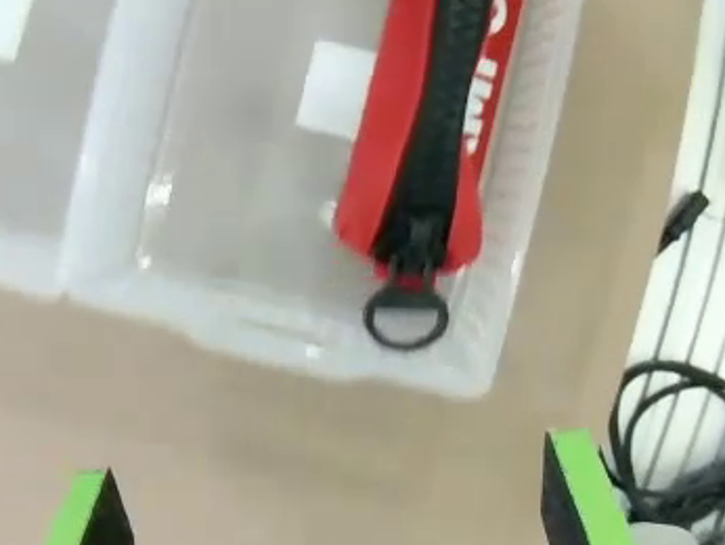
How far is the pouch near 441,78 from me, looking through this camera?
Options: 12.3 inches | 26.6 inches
12.3 inches

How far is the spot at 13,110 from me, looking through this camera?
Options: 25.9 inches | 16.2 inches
16.2 inches

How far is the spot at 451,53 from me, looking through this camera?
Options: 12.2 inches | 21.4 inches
12.2 inches

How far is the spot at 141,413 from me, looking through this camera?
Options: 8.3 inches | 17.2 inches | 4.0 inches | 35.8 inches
17.2 inches

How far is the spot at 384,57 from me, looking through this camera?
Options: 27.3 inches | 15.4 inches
15.4 inches

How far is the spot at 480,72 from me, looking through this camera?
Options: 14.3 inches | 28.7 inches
14.3 inches

